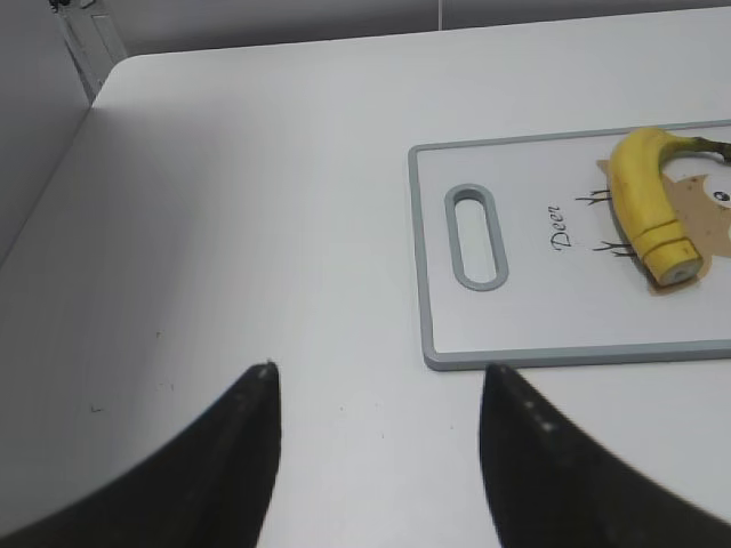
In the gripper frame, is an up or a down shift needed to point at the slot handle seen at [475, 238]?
down
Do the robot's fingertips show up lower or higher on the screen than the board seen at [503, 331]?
lower
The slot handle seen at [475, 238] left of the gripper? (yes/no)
no
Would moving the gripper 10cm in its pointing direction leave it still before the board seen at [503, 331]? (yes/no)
yes
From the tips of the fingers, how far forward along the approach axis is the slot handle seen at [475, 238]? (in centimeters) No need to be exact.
32cm
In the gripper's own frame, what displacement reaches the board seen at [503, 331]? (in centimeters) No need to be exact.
9cm to the right, 11cm down, 24cm forward
